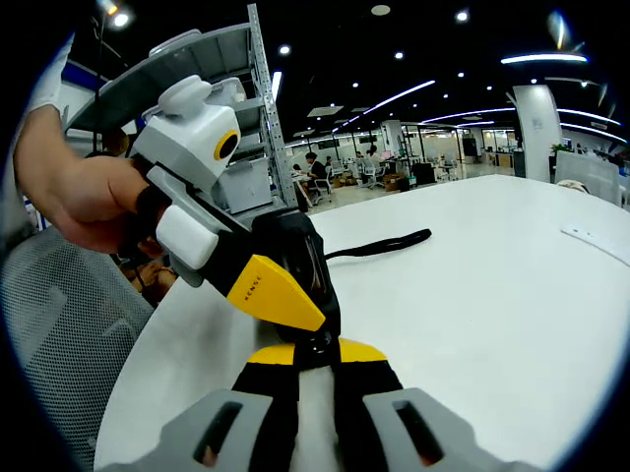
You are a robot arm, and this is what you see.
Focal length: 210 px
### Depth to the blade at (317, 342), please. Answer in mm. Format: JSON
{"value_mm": 117}

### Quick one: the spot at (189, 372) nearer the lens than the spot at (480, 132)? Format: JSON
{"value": true}

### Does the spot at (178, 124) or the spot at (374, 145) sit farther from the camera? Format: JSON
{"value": "spot at (374, 145)"}

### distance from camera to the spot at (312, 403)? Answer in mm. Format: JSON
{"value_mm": 88}

